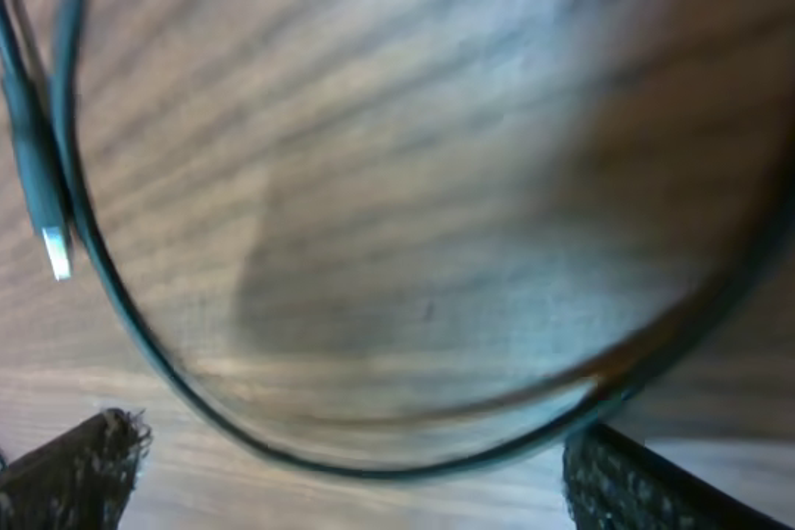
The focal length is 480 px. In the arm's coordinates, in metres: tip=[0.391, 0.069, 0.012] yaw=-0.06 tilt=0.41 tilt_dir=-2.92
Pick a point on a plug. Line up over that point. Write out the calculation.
Plug: at (39, 162)
Where the gripper would land: (390, 373)
Offset right in the picture ≈ -0.095 m
Offset up in the picture ≈ 0.038 m
Picture right, in the arm's axes = (cos(yaw), sin(yaw)) = (cos(-0.06), sin(-0.06)) = (0.998, -0.060)
Picture up, in the arm's axes = (-sin(yaw), cos(yaw)) = (0.060, 0.998)
Move = offset right · picture right + offset up · picture up = -0.095 · (0.998, -0.060) + 0.038 · (0.060, 0.998) = (-0.093, 0.044) m
Goal = tip + move = (0.391, 0.069) + (-0.093, 0.044) = (0.298, 0.113) m
Distance to move = √((-0.093)² + 0.044²) = 0.103 m
Already lined up (within 0.02 m)? 0.103 ≥ 0.02, so no
